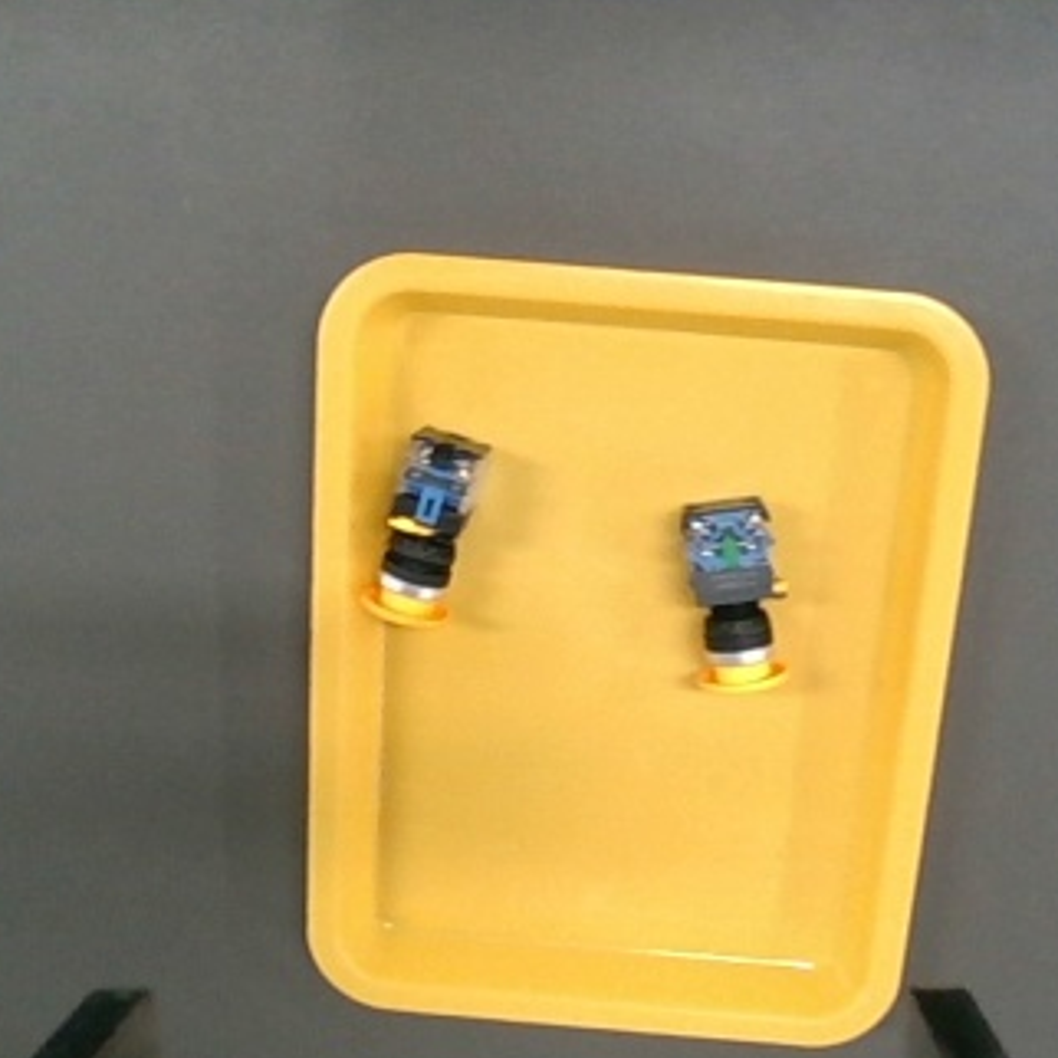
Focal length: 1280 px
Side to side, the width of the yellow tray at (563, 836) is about 26.4 cm.
